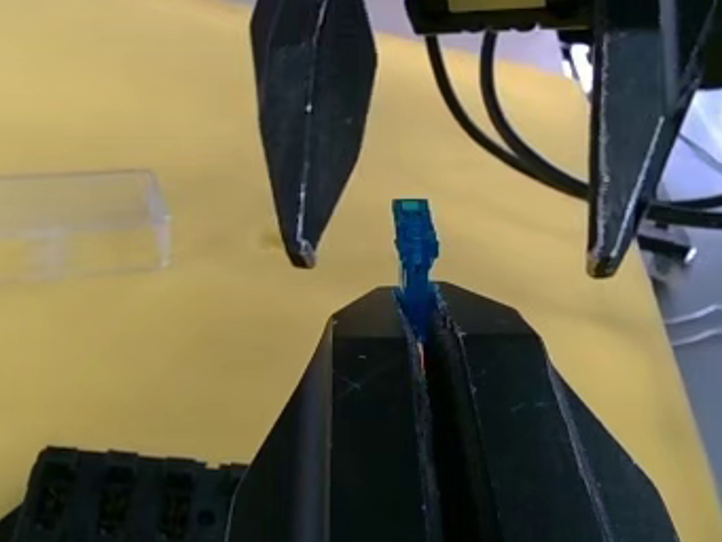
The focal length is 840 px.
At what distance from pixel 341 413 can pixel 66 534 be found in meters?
0.151

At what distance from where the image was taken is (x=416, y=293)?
0.304 feet

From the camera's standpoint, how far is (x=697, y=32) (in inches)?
4.36

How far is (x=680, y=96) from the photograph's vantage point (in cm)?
10.8

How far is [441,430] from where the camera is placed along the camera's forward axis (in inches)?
2.93

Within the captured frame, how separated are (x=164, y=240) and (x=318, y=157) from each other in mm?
199

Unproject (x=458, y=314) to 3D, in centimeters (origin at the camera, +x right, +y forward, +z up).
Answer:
(1.0, 8.4, -0.4)

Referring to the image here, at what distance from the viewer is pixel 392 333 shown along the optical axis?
0.256ft

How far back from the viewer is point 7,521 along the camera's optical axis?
208 millimetres

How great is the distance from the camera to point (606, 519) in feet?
0.208

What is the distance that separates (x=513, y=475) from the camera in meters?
0.064

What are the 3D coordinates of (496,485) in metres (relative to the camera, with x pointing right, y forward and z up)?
(0.010, 0.063, -0.016)

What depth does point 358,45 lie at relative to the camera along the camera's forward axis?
14.3cm

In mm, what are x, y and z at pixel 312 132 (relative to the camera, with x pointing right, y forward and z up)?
(-8, 127, 21)
